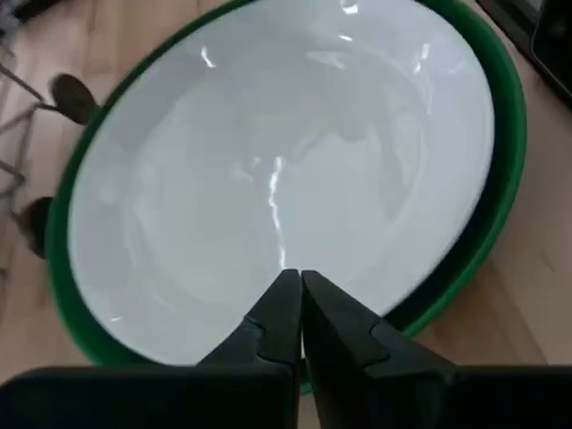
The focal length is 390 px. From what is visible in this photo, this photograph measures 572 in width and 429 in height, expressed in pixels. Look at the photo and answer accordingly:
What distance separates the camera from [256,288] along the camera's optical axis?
0.606 feet

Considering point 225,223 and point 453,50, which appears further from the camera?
point 225,223

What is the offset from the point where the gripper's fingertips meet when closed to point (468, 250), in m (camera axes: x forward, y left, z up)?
(0.025, -0.058, 0.008)

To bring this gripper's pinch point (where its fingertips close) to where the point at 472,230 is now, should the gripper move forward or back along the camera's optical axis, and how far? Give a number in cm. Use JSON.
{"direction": "forward", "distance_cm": 2.9}

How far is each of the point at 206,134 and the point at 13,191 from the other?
20.5 cm

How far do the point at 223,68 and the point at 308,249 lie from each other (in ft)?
0.480

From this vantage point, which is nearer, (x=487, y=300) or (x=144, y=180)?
(x=487, y=300)

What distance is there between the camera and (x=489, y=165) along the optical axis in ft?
0.476

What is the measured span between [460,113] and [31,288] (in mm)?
285

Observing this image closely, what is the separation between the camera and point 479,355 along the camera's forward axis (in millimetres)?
155

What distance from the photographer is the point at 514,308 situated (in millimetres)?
159

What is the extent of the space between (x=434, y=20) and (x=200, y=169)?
0.146m

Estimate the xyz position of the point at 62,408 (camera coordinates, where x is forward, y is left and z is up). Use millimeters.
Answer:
(34, 20, -18)

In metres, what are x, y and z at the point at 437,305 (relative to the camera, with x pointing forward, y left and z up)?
(0.128, -0.049, -0.030)

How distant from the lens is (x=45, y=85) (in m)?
0.392

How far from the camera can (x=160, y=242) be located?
216 mm

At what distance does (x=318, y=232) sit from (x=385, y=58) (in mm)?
101

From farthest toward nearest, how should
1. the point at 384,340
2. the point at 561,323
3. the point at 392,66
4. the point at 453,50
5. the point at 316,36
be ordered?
the point at 316,36, the point at 392,66, the point at 453,50, the point at 561,323, the point at 384,340

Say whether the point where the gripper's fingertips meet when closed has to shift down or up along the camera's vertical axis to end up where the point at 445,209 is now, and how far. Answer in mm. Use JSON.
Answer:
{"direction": "up", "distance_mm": 22}

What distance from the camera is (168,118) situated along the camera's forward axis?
10.09 inches

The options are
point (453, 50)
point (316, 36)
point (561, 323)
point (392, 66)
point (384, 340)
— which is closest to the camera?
point (384, 340)

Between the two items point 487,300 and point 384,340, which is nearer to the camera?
point 384,340

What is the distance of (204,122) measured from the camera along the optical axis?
0.816 feet

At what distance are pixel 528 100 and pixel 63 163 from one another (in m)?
0.330

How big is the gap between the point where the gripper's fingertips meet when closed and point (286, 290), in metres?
0.021

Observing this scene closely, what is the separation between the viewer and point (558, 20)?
0.173m

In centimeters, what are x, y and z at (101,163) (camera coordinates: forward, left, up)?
(23.9, 11.7, 3.2)
